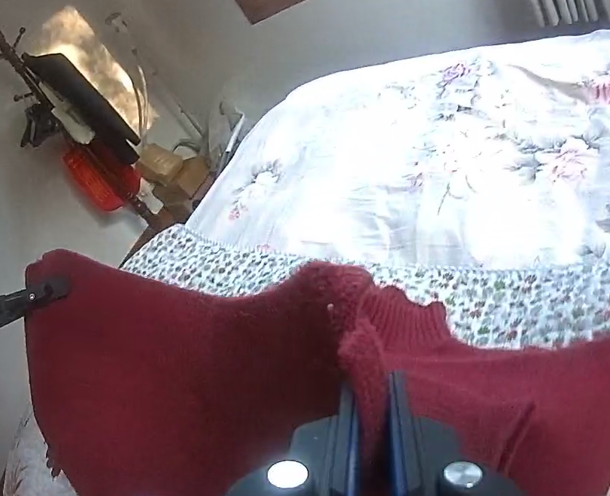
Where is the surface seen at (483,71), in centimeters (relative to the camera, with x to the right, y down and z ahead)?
(39.3, -40.9, 94.4)

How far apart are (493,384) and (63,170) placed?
2651mm

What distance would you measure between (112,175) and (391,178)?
6.441 ft

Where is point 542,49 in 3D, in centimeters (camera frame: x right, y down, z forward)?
(53.2, -47.4, 89.7)

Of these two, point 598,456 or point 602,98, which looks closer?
point 598,456

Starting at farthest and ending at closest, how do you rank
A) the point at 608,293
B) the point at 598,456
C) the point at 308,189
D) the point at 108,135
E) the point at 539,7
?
the point at 108,135 → the point at 539,7 → the point at 308,189 → the point at 608,293 → the point at 598,456

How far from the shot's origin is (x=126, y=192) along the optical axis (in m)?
2.501

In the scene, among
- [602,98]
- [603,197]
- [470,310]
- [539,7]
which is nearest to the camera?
[470,310]

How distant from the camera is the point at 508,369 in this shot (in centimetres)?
28.6

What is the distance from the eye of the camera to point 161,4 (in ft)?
7.625

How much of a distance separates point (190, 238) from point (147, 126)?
2.278m

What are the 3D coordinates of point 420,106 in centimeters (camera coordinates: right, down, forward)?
(27.0, -34.4, 105.1)

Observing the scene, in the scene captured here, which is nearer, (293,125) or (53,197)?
(293,125)

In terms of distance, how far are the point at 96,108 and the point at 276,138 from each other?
1.240 meters

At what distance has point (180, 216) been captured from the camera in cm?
280.0

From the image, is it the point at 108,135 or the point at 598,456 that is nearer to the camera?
the point at 598,456

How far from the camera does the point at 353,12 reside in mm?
1870

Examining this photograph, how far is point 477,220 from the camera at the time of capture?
68.3 centimetres

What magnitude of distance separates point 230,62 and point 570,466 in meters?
2.622

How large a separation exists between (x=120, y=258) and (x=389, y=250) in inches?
90.33

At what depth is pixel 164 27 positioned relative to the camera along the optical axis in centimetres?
245.6

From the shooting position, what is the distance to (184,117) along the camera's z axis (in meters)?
2.984

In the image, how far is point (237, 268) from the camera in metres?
0.699
